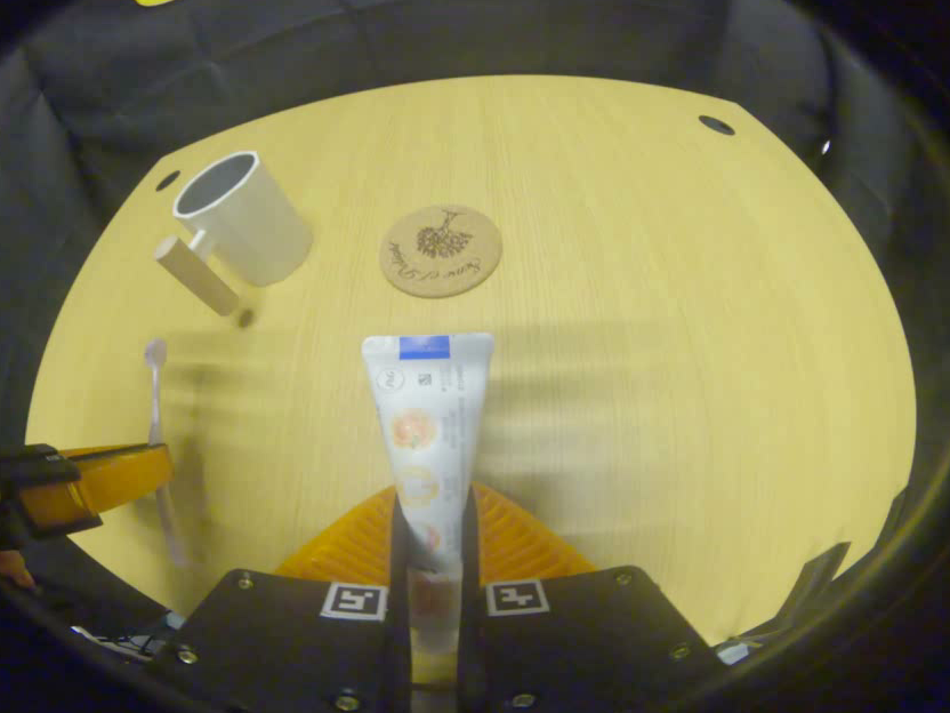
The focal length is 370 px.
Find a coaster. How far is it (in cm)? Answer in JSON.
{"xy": [443, 241], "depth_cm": 26.8}
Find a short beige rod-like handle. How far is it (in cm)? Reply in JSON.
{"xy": [179, 261], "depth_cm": 18.2}
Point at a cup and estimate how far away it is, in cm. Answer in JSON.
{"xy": [234, 207], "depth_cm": 20.3}
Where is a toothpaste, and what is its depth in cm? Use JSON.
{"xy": [427, 369], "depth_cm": 10.5}
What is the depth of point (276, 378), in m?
0.238
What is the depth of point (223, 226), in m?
0.208
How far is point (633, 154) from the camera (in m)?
0.291
